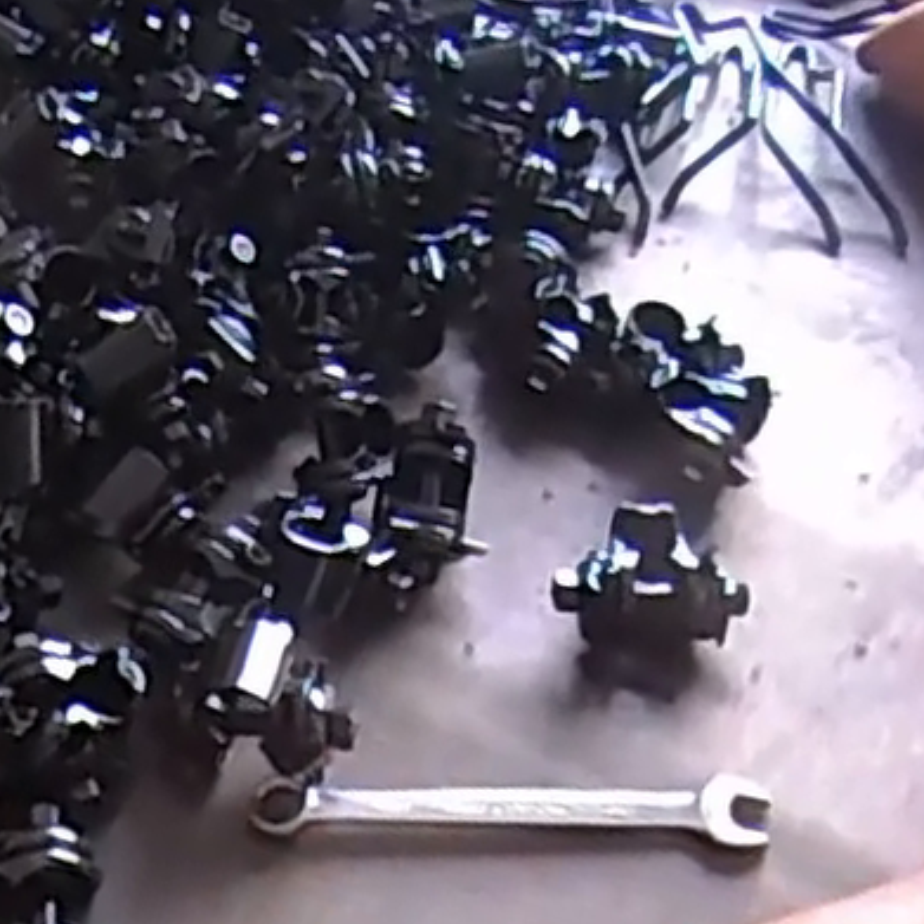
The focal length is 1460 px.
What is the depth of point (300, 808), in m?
0.48
